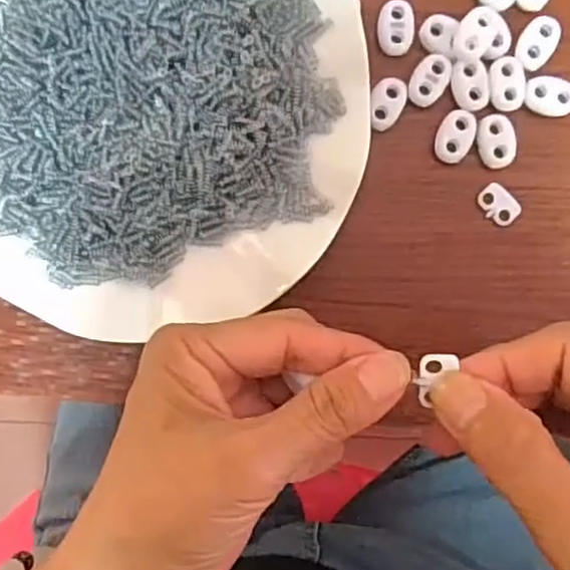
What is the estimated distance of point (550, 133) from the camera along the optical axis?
12.15 inches

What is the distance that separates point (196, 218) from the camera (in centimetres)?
29.4

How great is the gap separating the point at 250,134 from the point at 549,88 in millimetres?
131

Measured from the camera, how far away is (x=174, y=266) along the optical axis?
0.29 metres

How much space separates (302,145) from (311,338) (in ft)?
0.33

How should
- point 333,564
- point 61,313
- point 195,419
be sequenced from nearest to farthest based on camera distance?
point 195,419, point 61,313, point 333,564

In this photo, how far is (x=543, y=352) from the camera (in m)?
0.21

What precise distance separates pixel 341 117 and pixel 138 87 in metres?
0.09

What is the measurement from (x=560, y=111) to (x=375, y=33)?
0.09 meters

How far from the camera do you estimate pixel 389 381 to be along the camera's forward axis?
21.5 cm

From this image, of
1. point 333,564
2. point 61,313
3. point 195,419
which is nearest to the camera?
point 195,419

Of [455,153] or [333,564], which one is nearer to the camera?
[455,153]

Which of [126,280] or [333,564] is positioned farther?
[333,564]

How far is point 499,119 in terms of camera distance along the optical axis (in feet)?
1.00

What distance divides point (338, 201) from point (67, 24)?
0.436ft

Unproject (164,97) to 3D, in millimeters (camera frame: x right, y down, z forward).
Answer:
(-51, -77, 290)

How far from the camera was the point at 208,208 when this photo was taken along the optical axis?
0.964 feet

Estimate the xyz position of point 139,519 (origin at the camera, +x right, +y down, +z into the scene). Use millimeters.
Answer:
(-43, 69, 194)

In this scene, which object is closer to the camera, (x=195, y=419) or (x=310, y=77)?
(x=195, y=419)

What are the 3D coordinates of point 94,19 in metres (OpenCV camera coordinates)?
(-0.079, -0.108, 0.288)

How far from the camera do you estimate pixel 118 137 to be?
11.52 inches

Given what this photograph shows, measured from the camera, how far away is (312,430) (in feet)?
0.67

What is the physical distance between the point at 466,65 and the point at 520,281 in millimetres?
96
